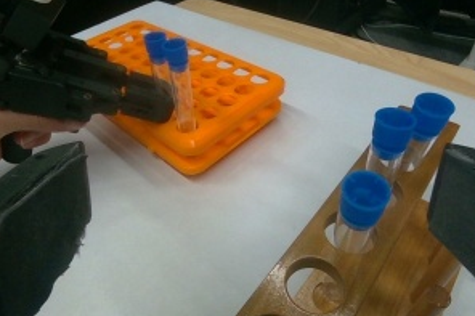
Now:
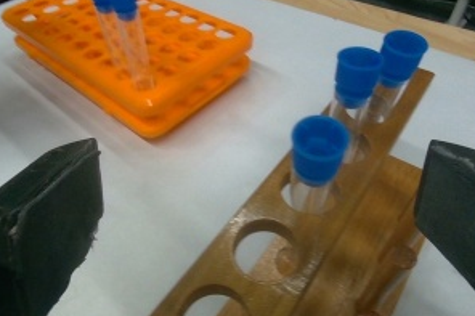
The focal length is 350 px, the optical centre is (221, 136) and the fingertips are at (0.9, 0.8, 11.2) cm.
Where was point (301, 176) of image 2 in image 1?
[348, 221]
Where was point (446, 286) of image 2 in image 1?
out of view
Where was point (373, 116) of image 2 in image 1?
[404, 163]
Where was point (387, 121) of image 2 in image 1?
[417, 169]
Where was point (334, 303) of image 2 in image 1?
out of view
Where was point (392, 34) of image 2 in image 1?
[422, 96]
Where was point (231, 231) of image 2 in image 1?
[283, 267]
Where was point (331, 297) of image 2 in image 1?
out of view
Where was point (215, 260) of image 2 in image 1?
[271, 292]
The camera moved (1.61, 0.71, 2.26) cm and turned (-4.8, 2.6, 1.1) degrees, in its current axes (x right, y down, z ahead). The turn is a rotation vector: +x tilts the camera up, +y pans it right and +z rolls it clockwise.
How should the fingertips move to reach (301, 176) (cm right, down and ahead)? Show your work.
Match in image 1: (348, 221)
Lens distortion: small
Corrected for the turn = (348, 221) rotated by (4.8, -2.6, -1.1) degrees = (330, 187)
Parallax in x = 330 − 301 = 29 px
Pixels from centre = 330 − 221 = 109 px
Depth = (focal length × move right − pixels from centre × move ahead) / parallax = (350 × 1.61 − 109 × 2.26) / 29 = (563.5 − 246.34) / 29 = 317.16 / 29 = 10.9 cm
Right of the camera = (x − centre x) × depth / focal length = (301 − 221) × 10.9 / 350 = 2.5 cm
Down from the camera = (y − centre y) × depth / focal length = (176 − 136) × 10.9 / 350 = 1.2 cm
From the fingertips = (right, down, depth) − fingertips = (2.5, 1.2, 10.9) − (0.9, 0.8, 11.2) = (1.6, 0.4, -0.3) cm
Would the fingertips close on that exact spot? yes
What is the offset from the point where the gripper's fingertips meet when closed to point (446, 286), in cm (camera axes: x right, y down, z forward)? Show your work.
Match in image 1: out of view, so can't triangulate
Estimated depth ≈ 18.8 cm
Right of the camera ≈ 12.3 cm
Down from the camera ≈ 8.1 cm
From the fingertips = (right, down, depth) − fingertips = (12.3, 8.1, 18.8) − (0.9, 0.8, 11.2) = (11.4, 7.3, 7.6) cm
Would the fingertips close on that exact spot? no
